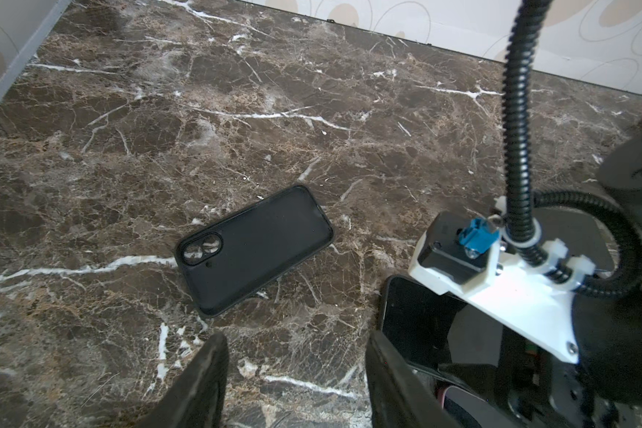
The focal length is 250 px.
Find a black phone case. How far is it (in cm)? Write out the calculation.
Pixel: (280, 230)
Edges: (186, 284), (320, 208)
Size in pixels = √((320 - 186)² + (284 - 208)²) = 154 px
Real size ≈ 15.1 cm
Distance = focal length · real size / size in pixels = 250 · 15.1 / 154 = 24.5 cm
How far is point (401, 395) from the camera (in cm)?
6.5
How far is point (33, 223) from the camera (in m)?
0.227
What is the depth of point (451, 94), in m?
0.396
